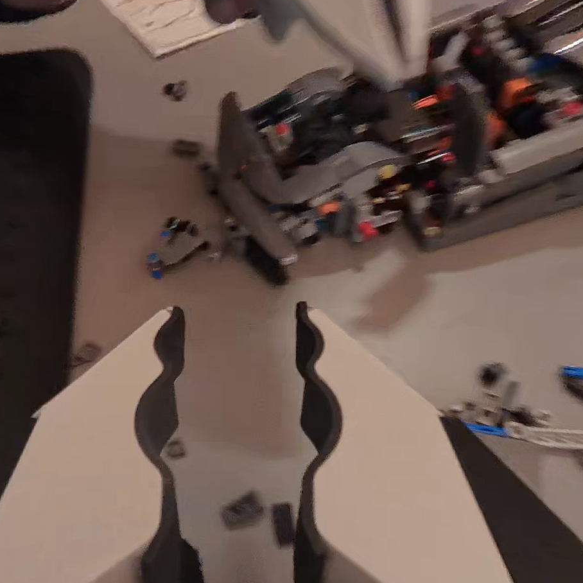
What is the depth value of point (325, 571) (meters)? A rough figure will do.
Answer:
0.07 m.
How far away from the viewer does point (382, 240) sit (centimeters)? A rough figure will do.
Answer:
29 cm.
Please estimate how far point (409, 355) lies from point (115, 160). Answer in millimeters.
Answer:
210 mm.
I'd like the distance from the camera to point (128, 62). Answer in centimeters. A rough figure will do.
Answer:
38 cm.
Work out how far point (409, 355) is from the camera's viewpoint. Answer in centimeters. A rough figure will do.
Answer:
25 cm.
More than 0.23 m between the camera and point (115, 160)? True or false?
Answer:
True.
